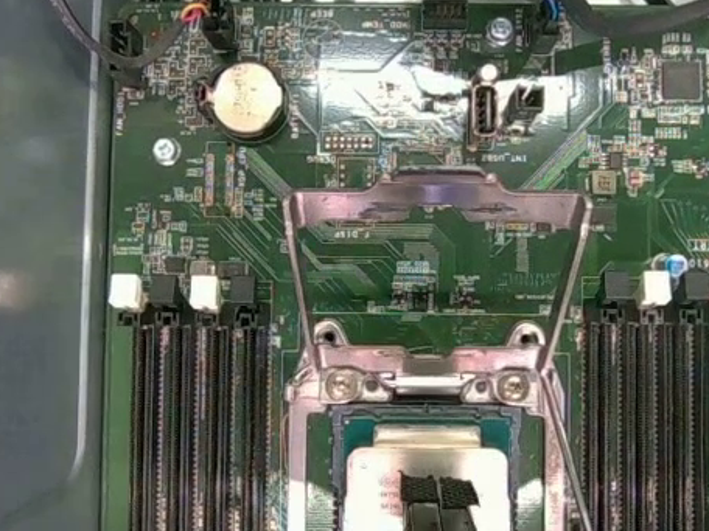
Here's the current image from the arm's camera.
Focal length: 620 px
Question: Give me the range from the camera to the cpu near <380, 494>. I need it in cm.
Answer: 16.1 cm

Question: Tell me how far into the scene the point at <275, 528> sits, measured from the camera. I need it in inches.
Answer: 6.8 in

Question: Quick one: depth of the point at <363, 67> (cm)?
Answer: 17.8 cm

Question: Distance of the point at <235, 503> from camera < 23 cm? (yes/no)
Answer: yes

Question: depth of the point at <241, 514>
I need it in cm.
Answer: 17.2 cm

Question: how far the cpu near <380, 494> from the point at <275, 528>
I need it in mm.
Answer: 33 mm

